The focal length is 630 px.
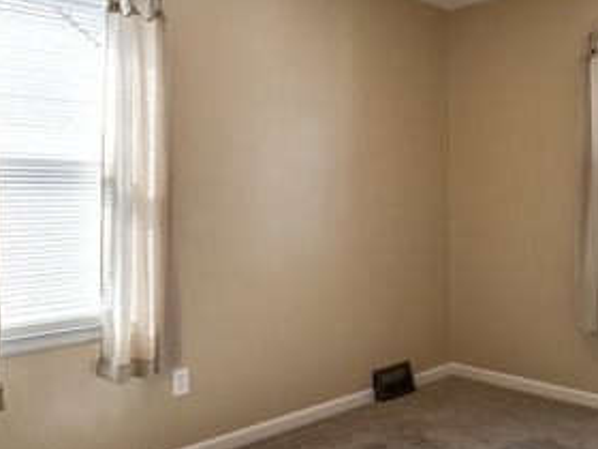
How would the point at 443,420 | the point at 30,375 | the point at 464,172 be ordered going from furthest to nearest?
the point at 464,172 → the point at 443,420 → the point at 30,375

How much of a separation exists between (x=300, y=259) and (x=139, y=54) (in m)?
1.39

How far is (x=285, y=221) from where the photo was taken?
3644 mm

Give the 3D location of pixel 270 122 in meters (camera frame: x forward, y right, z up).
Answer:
(3.55, -0.13, 0.56)

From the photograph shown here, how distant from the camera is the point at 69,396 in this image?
299 centimetres

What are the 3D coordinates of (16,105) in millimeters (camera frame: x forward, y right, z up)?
(2794, -1075, 477)

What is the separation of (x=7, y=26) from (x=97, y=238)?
91 cm

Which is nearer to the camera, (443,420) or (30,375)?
(30,375)

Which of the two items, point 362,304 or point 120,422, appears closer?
point 120,422

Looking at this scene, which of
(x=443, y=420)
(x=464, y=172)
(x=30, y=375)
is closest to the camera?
(x=30, y=375)

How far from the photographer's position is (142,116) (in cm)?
297

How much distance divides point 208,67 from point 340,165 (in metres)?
0.99

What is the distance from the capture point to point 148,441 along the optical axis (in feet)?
10.5

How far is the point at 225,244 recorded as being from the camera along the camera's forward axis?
3420 millimetres

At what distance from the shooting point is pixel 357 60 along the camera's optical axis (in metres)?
3.90

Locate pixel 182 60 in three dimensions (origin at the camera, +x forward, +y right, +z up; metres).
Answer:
(3.22, -0.53, 0.79)

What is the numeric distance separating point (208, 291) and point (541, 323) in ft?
6.78

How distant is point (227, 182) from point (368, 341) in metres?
1.39

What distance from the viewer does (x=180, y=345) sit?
3175 millimetres

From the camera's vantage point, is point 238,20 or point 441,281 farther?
point 441,281

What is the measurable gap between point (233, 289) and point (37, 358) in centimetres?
92

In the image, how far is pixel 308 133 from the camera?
3.71 metres

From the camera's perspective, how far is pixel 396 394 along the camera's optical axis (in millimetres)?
4036
